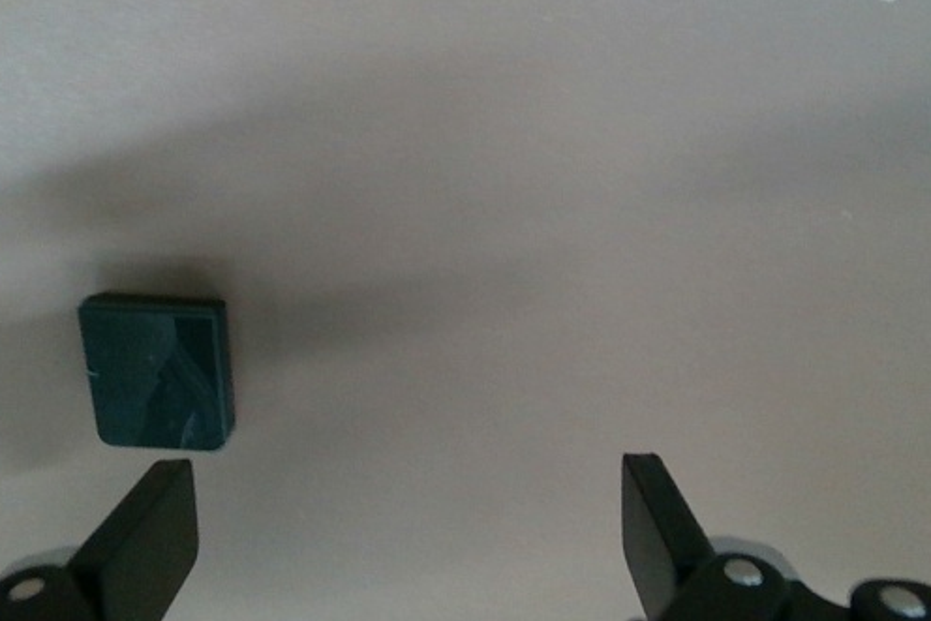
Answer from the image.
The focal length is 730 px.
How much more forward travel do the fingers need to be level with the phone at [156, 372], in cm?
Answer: 20.7
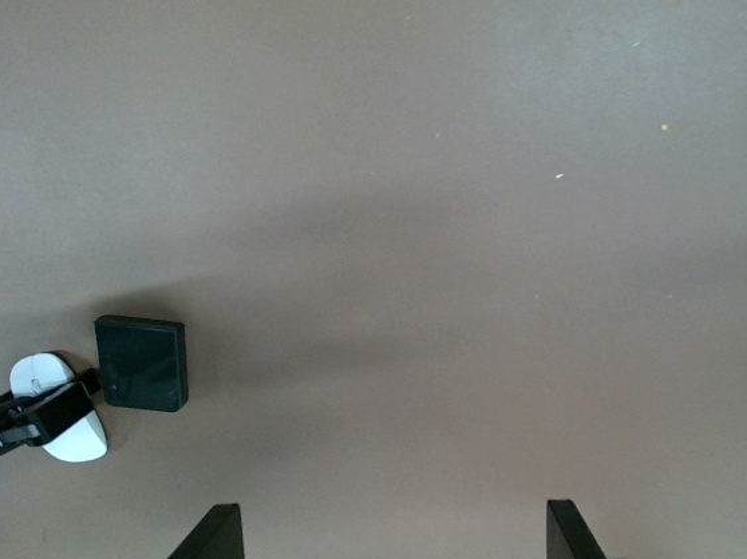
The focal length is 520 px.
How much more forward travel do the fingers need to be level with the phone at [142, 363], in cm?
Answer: 29.2
